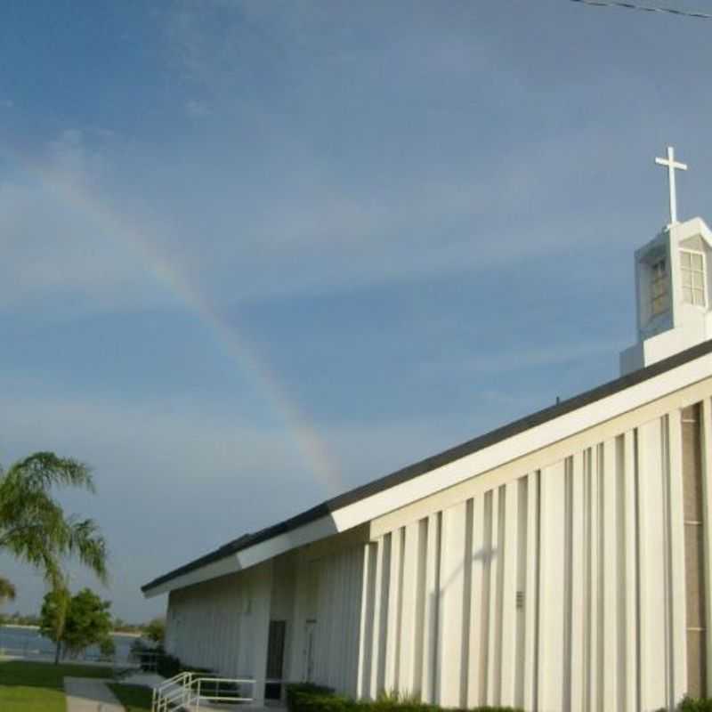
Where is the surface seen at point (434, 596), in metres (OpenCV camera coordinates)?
(1.25, 3.82, 16.48)

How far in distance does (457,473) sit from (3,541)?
484 inches

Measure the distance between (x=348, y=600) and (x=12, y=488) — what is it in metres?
9.03

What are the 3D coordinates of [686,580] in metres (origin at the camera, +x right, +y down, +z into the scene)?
(5.28, 3.59, 16.59)

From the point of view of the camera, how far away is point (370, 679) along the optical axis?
1655 cm

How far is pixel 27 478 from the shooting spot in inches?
918

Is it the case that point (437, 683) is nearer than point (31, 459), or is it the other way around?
point (437, 683)

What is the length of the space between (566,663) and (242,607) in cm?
1129

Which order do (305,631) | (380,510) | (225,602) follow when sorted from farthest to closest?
(225,602) → (305,631) → (380,510)

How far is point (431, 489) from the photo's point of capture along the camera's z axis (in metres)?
15.8

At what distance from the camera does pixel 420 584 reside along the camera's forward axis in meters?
16.6

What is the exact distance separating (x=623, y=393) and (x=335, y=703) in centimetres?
665

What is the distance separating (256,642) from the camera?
74.5ft

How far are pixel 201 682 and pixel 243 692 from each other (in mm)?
1774

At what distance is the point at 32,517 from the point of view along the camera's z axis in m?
23.3

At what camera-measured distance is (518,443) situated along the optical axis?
16.1 meters

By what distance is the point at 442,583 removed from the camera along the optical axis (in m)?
16.5

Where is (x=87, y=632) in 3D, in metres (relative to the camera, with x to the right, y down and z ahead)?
(-16.24, 16.73, 62.84)

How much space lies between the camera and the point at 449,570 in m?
16.5

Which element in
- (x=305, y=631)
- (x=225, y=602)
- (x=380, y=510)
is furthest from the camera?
(x=225, y=602)

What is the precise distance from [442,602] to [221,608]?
1523cm

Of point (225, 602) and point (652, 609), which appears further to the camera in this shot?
point (225, 602)
